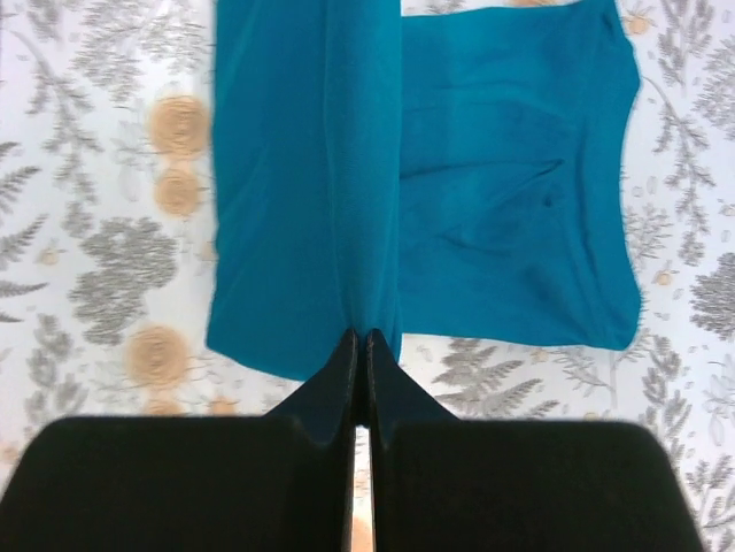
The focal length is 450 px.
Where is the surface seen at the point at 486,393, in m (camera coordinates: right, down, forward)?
(0.079, 0.075, 0.300)

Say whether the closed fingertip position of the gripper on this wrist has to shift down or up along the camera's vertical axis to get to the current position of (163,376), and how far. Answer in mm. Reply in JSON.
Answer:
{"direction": "down", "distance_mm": 42}

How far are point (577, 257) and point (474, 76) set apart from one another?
0.13m

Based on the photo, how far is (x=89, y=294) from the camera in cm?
28.3

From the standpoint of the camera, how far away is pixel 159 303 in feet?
0.94

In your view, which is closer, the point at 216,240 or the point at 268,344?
the point at 268,344

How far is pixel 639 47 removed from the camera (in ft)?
0.97

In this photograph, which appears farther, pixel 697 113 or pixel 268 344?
pixel 697 113

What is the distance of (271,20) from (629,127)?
239mm

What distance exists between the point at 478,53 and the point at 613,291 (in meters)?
0.18

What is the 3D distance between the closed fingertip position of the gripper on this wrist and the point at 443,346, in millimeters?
158

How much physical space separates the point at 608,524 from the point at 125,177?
1.030ft

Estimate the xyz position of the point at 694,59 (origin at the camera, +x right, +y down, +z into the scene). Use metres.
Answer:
(0.219, -0.149, 0.300)

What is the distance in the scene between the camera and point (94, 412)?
11.25 inches

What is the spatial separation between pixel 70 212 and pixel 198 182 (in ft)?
0.27

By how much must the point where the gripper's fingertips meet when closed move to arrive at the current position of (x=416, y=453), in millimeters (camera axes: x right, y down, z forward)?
(5, -6, -116)

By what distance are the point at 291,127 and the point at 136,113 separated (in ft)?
0.36

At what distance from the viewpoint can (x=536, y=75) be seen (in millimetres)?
290

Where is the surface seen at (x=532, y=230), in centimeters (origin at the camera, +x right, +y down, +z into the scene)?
(10.7, -3.3, 29.3)

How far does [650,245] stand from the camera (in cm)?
30.2

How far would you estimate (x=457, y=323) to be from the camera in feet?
0.97

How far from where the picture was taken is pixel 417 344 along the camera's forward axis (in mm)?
296

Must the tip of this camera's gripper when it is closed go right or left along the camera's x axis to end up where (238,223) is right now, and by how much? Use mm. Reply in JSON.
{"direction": "left", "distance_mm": 77}

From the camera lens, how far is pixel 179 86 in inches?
11.08

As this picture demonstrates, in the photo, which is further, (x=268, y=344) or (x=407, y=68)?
(x=407, y=68)
